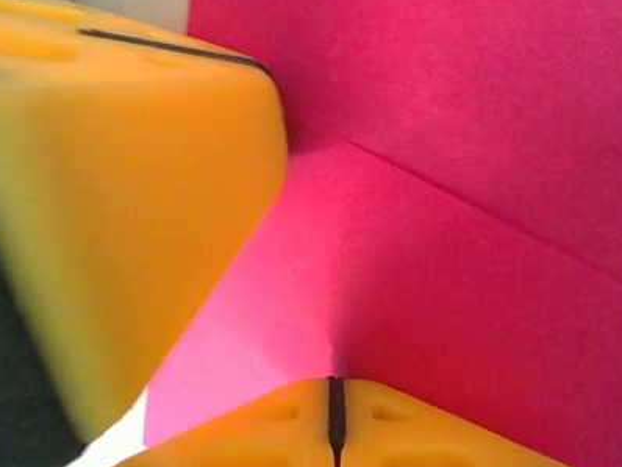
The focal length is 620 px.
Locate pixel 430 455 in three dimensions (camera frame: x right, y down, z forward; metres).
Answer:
(0.014, 0.025, 0.072)

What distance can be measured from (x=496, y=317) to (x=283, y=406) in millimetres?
30

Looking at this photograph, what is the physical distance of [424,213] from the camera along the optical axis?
0.245ft

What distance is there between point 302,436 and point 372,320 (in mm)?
20

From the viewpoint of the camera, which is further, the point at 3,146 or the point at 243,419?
the point at 243,419

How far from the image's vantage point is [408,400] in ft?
0.274

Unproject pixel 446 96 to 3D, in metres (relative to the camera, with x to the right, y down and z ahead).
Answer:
(0.015, -0.015, 0.067)

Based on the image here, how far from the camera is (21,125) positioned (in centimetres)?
4.3

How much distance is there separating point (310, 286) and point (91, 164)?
1.85 inches

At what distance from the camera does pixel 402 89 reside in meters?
0.069

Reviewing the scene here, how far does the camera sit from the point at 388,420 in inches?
3.16

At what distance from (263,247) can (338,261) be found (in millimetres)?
13

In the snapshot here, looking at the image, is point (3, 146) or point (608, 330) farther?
point (608, 330)

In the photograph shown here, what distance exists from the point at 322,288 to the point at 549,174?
3.7 cm

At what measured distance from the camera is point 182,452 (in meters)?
0.071

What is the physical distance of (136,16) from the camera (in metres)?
0.086

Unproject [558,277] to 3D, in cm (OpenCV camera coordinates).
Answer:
(2.8, 0.5, 6.9)

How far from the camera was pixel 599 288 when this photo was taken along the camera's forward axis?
2.64 inches

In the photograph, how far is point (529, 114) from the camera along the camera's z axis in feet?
0.206
